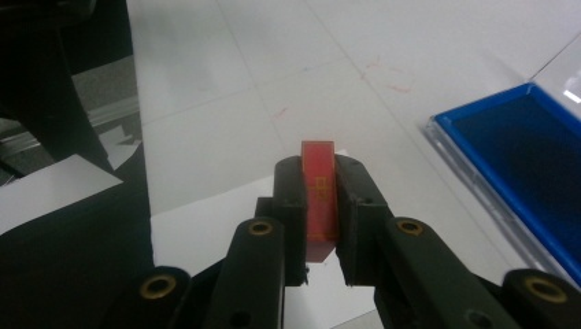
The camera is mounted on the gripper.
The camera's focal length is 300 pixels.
Please tell me the depth of pixel (510, 218) as seen from the camera. I need it in cm. Leave out the unit.
=> 17.7
Give the 3D distance separating pixel (348, 111) and the blue case seen at (528, 150). I need it in cm. Leave out the unit.
=> 12.4
Depth to pixel (424, 59), please. I need it in cm. Leave out the unit.
=> 27.1
How far is the blue case seen at (528, 150) from me, looking through this camera in cm? Leave out the unit.
=> 19.3
For pixel (422, 104) and pixel (218, 215), which is farther from the camera?
=> pixel (422, 104)
what depth is pixel (411, 52) at
I need it in cm. Leave out the unit.
=> 27.7
depth of pixel (251, 184)
I need it in cm. Leave out the unit.
=> 21.7
